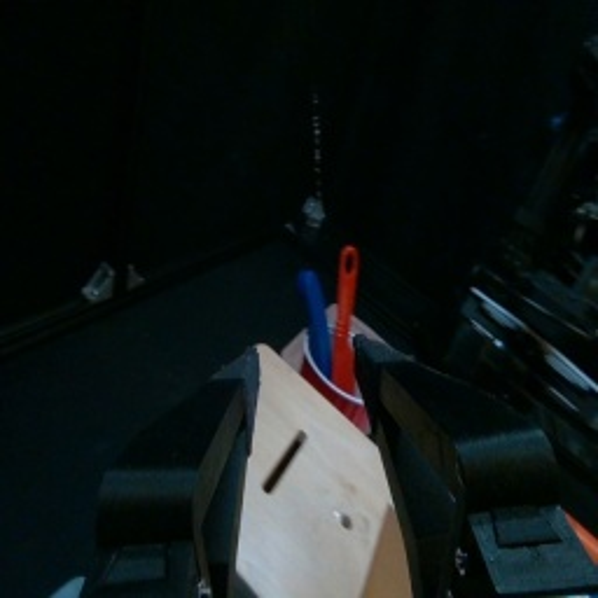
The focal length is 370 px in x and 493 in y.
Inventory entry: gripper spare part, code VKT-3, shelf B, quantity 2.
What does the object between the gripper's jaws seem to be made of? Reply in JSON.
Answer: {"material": "wood"}
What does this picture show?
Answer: A robot gripper holds a light-coloured slotted block in a dark workspace, with a red cup holding blue and red-handled utensils behind it.
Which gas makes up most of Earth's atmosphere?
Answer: Nitrogen
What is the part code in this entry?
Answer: The part code is VKT-3.
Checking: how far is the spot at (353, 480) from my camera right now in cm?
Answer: 25 cm
